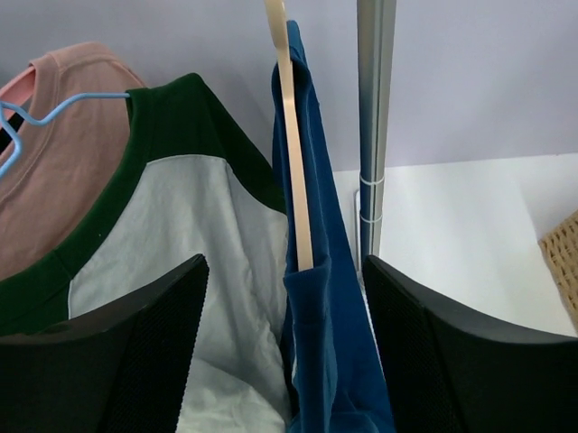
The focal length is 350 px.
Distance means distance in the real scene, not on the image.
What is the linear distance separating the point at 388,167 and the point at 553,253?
306 mm

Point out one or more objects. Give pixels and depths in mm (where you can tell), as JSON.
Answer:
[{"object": "wooden hanger", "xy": [293, 162]}, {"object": "dark blue t-shirt", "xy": [330, 299]}, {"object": "pink shirt", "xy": [54, 162], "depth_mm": 302}, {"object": "thin light-blue hanger", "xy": [54, 112]}]

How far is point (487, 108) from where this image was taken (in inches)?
22.17

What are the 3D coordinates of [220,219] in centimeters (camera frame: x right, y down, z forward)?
(-8.6, 0.0, 43.9)

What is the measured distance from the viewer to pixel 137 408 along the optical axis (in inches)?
3.30

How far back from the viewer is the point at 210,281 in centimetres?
41.9

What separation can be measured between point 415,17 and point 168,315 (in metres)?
0.475

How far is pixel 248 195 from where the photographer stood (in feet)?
1.684

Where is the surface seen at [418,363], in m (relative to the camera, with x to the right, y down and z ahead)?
(0.034, 0.038, 0.092)

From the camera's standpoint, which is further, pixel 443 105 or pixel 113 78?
pixel 443 105

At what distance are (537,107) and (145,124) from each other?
592mm

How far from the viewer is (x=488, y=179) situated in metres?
0.655

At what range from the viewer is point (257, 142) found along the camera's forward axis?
24.69 inches

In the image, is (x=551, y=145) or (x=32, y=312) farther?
(x=551, y=145)

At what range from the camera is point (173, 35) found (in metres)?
0.453

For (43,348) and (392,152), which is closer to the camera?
(43,348)

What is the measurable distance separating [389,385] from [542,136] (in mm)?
681

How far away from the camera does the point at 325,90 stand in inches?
20.89
